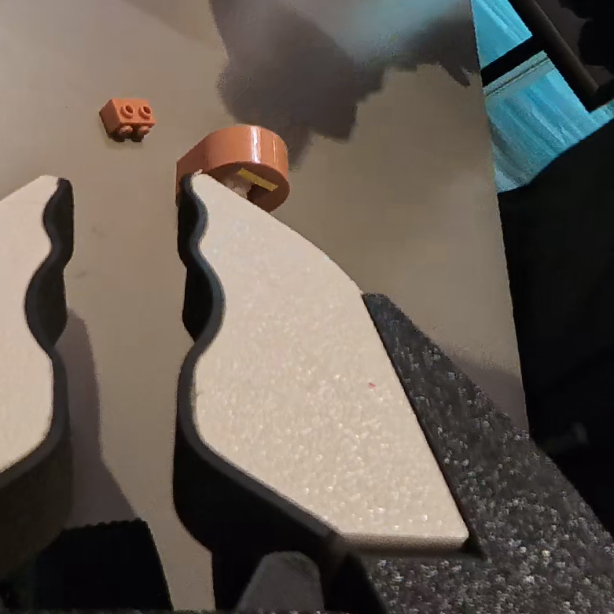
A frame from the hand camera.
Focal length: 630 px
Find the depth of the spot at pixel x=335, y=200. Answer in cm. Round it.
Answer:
29 cm.
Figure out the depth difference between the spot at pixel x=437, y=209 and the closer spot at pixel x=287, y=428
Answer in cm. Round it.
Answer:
29 cm.
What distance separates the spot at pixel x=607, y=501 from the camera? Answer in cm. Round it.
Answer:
31 cm.
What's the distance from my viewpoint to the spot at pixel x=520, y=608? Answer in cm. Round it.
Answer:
7 cm.
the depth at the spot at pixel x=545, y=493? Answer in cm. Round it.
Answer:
8 cm.
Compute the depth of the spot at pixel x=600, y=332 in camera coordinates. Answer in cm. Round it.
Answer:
34 cm.
